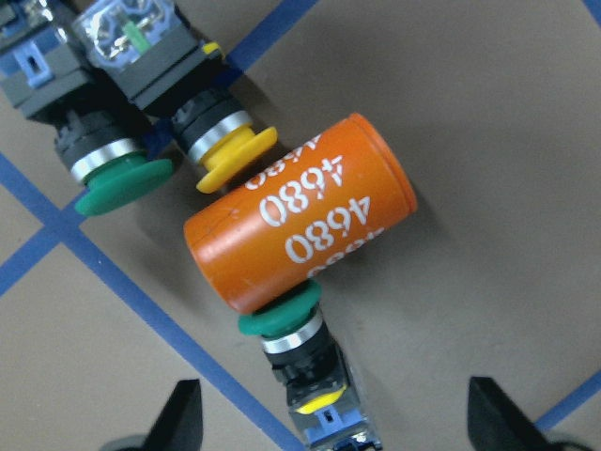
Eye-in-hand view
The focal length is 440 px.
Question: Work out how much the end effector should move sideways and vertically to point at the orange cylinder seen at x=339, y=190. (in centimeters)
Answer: Right by 0.0 centimetres, then up by 7.1 centimetres.

